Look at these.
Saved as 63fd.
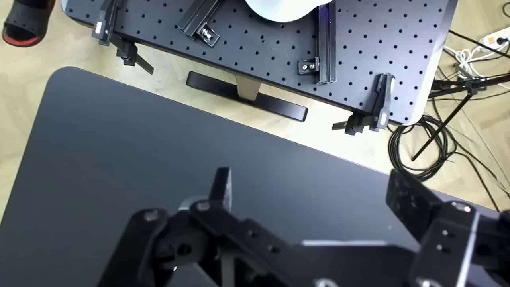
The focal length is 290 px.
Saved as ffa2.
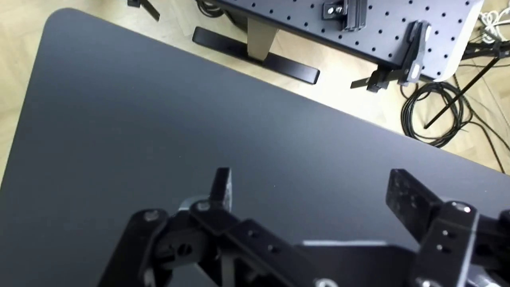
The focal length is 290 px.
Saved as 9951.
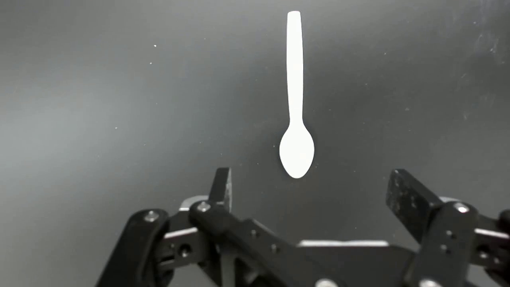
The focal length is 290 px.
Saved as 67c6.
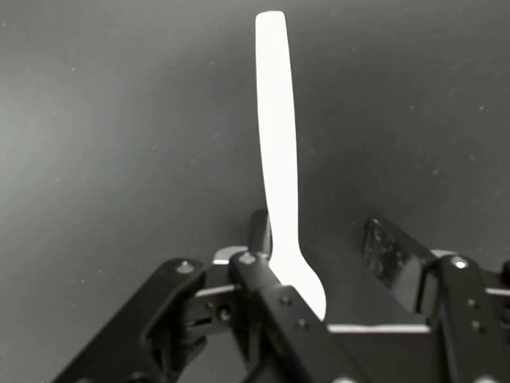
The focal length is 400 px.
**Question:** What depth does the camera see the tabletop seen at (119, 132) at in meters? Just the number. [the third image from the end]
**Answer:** 0.6

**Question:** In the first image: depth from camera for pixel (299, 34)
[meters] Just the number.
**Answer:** 0.5

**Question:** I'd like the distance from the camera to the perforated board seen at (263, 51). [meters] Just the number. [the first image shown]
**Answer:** 0.5

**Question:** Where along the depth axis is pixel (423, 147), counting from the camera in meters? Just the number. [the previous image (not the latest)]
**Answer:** 0.3

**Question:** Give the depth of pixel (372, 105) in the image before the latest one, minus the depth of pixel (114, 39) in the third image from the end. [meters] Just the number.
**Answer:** -0.4

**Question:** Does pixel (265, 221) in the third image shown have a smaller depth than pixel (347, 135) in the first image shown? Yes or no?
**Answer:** yes

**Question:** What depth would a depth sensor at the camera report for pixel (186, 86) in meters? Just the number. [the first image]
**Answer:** 1.5

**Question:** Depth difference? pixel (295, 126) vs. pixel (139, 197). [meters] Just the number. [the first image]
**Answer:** 0.8

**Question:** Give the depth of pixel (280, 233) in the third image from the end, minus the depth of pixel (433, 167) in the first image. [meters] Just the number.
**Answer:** -0.8

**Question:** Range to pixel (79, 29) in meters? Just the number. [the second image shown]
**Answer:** 0.6

